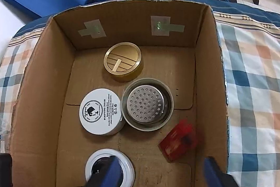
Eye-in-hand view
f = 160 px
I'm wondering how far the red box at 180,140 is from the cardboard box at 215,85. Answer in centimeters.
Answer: 9.6 cm
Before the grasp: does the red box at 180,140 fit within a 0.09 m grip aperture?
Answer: yep
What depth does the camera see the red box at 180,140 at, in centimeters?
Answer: 22.9 cm
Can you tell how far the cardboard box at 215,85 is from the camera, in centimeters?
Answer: 17.0 cm
